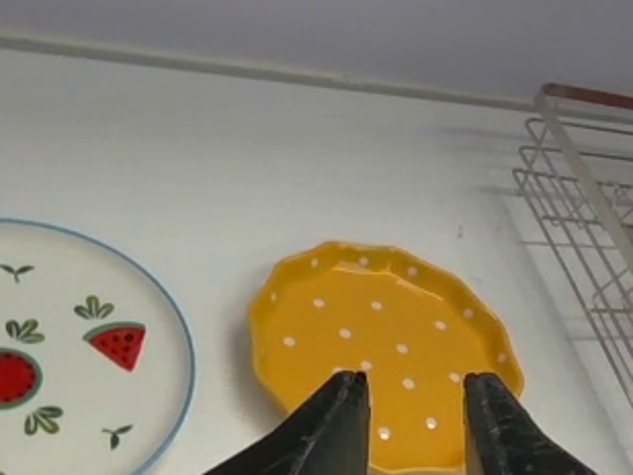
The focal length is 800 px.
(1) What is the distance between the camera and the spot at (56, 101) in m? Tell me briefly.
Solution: 0.655 metres, roughly.
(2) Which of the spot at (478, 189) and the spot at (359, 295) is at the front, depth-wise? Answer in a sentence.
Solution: That would be the spot at (359, 295).
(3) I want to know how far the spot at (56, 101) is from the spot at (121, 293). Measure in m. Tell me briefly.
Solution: ~0.204 metres
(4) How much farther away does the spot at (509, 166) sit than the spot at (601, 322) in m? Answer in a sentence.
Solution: It's 0.130 metres farther away.
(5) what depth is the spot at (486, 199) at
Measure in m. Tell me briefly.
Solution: Estimated at 0.732 metres.
